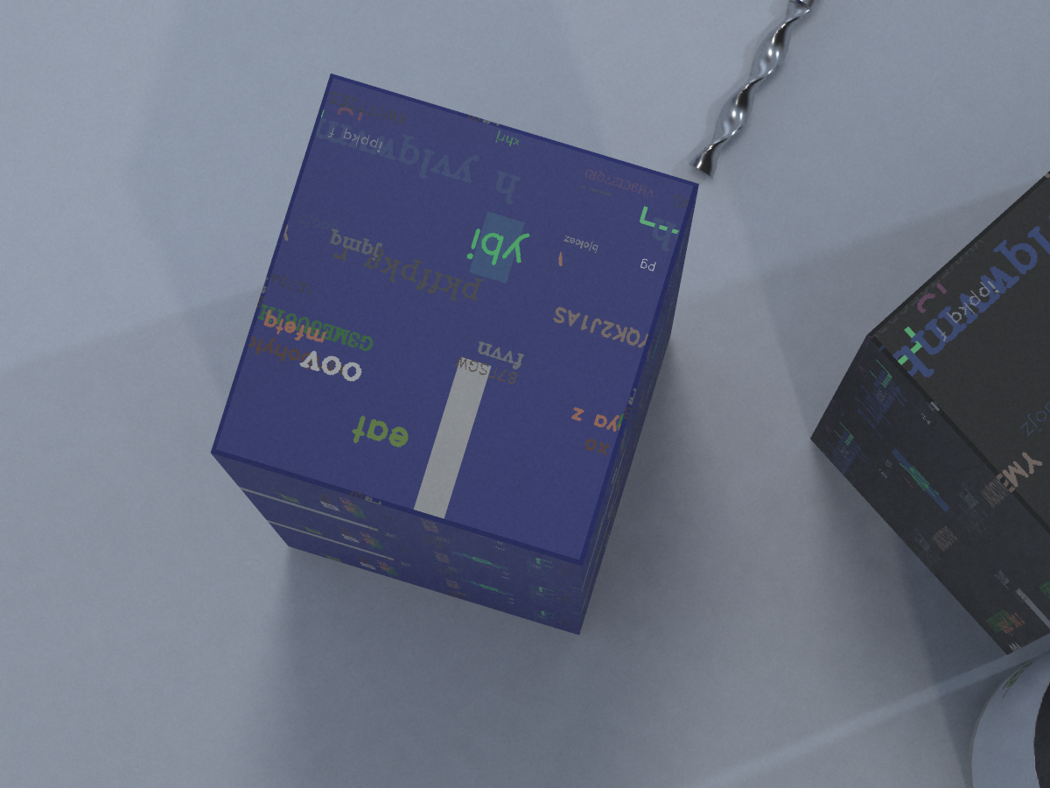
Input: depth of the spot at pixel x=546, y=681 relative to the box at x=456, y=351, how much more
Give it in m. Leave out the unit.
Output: 0.190
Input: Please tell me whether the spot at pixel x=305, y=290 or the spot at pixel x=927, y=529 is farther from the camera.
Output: spot at pixel x=927, y=529
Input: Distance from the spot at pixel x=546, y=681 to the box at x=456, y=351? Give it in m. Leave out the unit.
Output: 0.203
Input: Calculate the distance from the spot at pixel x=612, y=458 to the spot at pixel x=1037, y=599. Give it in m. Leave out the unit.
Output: 0.129
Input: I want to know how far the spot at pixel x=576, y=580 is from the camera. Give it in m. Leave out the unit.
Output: 0.728
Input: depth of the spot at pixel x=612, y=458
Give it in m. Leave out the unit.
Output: 0.694
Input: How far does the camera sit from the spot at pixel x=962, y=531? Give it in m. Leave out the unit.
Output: 0.802
